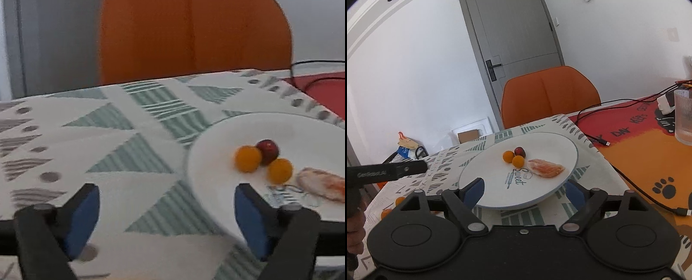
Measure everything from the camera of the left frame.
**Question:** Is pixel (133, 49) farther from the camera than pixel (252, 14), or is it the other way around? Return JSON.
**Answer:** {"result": "pixel (252, 14)"}

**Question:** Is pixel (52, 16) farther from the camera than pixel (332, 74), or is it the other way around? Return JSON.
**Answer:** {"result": "pixel (52, 16)"}

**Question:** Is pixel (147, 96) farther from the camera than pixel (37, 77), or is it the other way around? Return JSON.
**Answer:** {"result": "pixel (37, 77)"}

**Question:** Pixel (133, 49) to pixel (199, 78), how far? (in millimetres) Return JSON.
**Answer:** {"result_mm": 202}

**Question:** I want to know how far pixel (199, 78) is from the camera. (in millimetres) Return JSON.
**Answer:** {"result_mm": 526}

